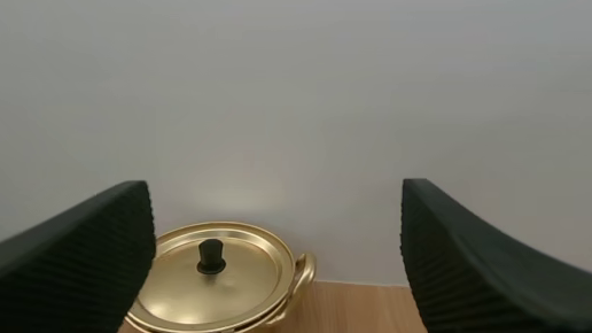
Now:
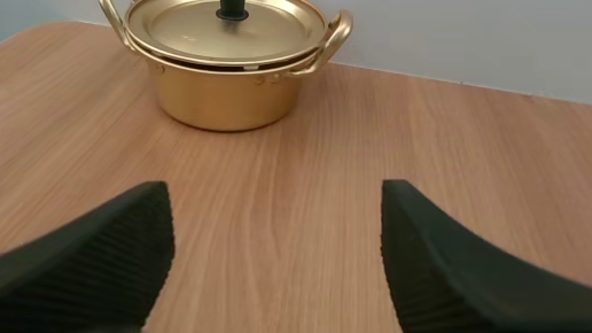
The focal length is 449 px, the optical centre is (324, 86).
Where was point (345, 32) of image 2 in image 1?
[310, 276]
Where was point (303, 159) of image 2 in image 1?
out of view
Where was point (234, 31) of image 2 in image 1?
[213, 284]
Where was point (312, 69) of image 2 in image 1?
[283, 315]
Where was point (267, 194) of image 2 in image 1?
out of view
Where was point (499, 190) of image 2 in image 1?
out of view
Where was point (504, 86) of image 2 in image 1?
hidden
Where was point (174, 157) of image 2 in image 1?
out of view
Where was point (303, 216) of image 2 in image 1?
out of view
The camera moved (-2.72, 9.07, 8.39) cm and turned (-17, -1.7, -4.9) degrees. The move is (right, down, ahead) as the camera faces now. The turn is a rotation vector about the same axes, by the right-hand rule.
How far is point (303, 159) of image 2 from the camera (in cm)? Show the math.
Match in image 1: out of view, so can't triangulate
Depth by eye ≈ 35.0 cm
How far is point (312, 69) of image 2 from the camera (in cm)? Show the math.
Match in image 1: (283, 315)
Lens distortion: small
Corrected for the turn = (283, 315) rotated by (17, 1.7, 4.9) degrees = (288, 162)
Shift in y = 162 - 69 = 93 px
Pixels from centre = 162 - 86 = 76 px
Depth = (focal length * move down - pixels from centre * move ahead) / shift = (449 * 9.07 - 76 * 8.39) / 93 = (4072.43 - 637.64) / 93 = 3434.79 / 93 = 36.9 cm
